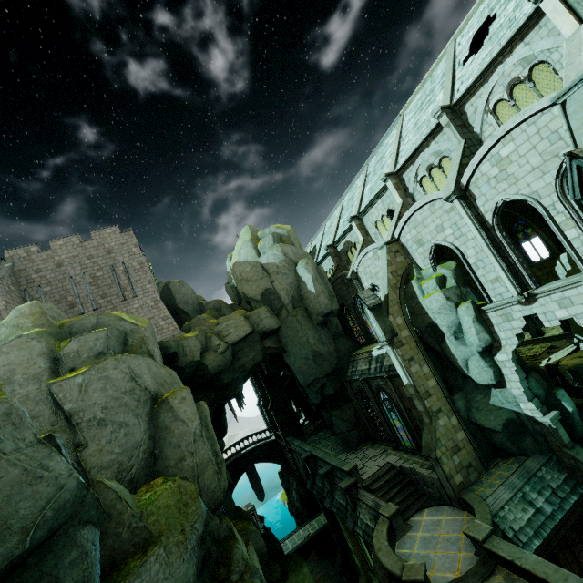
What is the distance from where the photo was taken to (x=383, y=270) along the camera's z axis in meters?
20.0

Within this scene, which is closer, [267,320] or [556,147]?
[556,147]

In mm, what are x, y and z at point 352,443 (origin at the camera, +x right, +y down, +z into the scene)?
(5351, 13398, 25750)

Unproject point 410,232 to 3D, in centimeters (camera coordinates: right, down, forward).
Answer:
(797, -394, 1953)

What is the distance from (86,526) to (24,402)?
783cm

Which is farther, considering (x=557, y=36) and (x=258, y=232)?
(x=258, y=232)

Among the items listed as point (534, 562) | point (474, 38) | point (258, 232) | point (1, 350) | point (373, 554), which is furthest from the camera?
point (258, 232)

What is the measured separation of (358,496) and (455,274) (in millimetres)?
16204

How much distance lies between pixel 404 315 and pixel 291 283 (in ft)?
37.0

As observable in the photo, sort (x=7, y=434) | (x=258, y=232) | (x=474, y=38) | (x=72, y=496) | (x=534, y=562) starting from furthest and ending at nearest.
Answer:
(x=258, y=232), (x=474, y=38), (x=534, y=562), (x=72, y=496), (x=7, y=434)

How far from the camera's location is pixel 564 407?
16094 mm

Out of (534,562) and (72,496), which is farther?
(534,562)

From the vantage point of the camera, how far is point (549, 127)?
1170 centimetres

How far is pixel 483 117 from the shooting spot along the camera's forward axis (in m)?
16.6

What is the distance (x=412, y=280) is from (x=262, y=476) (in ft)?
258

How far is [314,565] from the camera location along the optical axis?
32594mm

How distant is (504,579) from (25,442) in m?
17.1

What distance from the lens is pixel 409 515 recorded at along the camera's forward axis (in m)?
17.1

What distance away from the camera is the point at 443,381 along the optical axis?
1852 cm

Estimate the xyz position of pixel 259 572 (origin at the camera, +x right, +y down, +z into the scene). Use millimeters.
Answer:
(-1161, 10085, 10461)

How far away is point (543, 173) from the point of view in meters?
12.4

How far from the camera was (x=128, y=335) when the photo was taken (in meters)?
15.7

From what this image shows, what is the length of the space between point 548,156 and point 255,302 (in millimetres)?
22703
